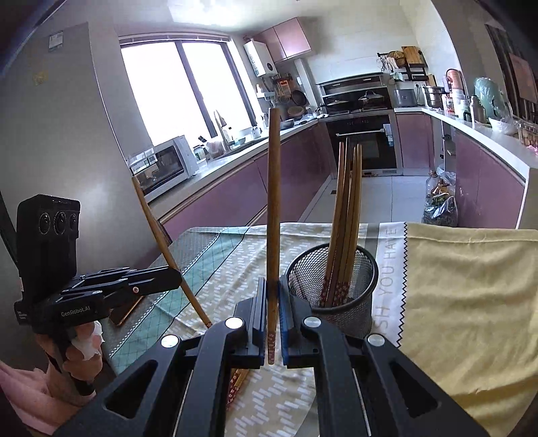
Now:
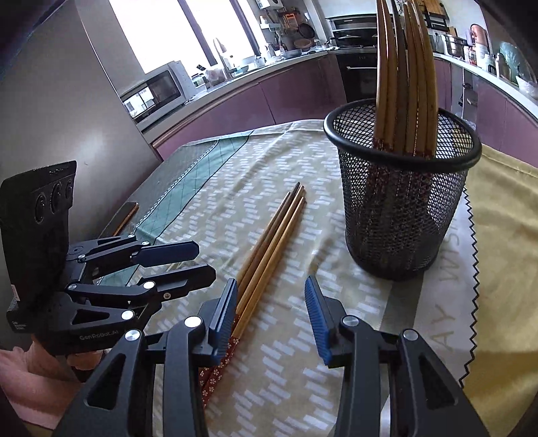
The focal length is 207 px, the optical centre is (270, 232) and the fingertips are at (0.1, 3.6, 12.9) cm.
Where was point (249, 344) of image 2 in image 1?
[244, 390]
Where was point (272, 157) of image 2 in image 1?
[262, 259]
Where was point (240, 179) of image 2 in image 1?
[238, 277]
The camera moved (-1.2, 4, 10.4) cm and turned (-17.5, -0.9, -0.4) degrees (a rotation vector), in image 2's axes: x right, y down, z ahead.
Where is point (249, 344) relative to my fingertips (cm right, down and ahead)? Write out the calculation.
In image 1: (244, 390)
Lens distortion: too large to triangulate
Depth by eye ≈ 13.2 cm
Right of the camera ≈ -1.5 cm
Down from the camera ≈ 8.0 cm
From the fingertips = (right, down, depth) − fingertips = (-1.5, 8.0, 13.2) − (0.1, 3.6, 12.9) = (-1.6, 4.4, 0.3) cm
Between the fingers? no
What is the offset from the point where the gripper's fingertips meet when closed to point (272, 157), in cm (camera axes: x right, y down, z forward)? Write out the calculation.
In image 1: (262, 259)
Lens distortion: too large to triangulate
Depth by eye ≈ 28.4 cm
Right of the camera ≈ 0.3 cm
Down from the camera ≈ -10.9 cm
From the fingertips = (right, down, depth) − fingertips = (0.3, -10.9, 28.4) − (0.1, 3.6, 12.9) = (0.2, -14.5, 15.5) cm
Between the fingers? no
